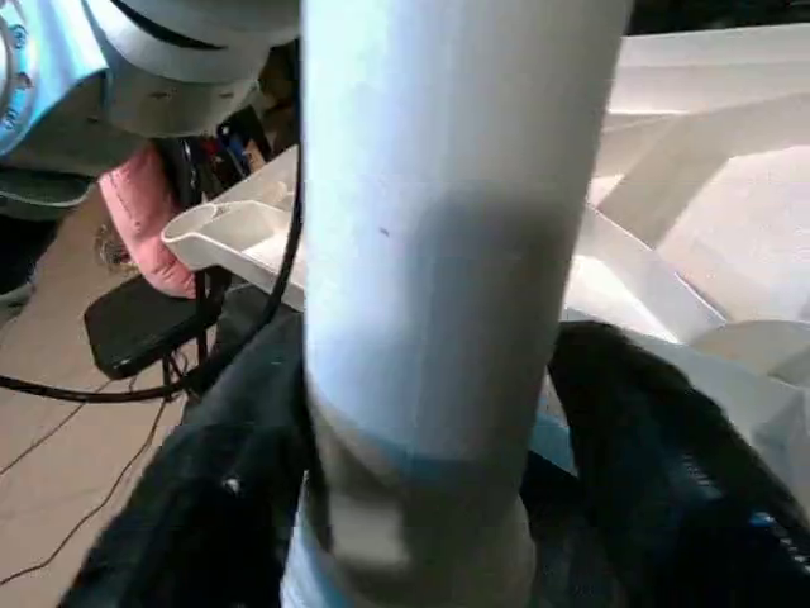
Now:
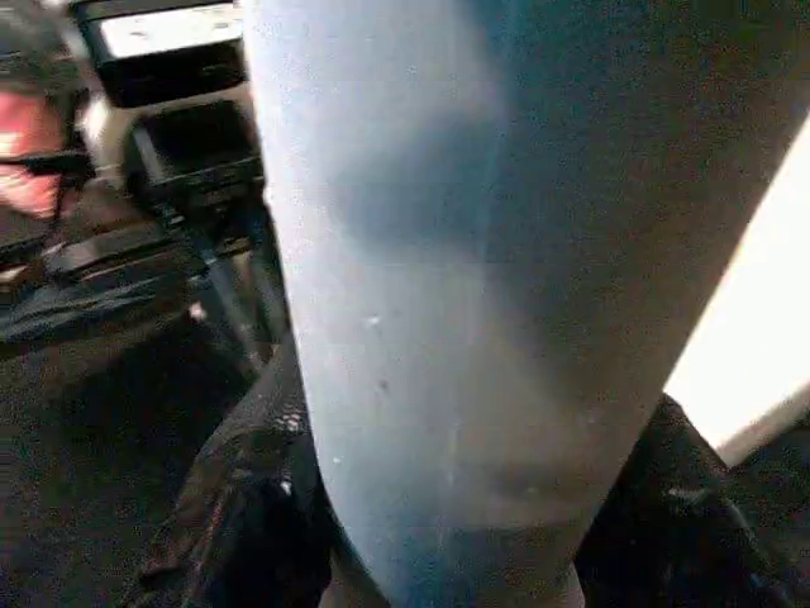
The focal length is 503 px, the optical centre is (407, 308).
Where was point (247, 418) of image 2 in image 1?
on the gripper
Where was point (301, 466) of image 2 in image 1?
on the gripper
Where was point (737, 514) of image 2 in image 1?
on the gripper
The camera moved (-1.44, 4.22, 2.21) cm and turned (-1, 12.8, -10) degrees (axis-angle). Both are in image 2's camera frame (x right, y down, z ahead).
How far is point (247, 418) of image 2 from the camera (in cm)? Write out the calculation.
In image 1: it moves with the camera, so can't triangulate
Depth by eye ≈ 7.3 cm
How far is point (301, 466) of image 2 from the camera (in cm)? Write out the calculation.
In image 1: it moves with the camera, so can't triangulate
Depth by eye ≈ 6.8 cm
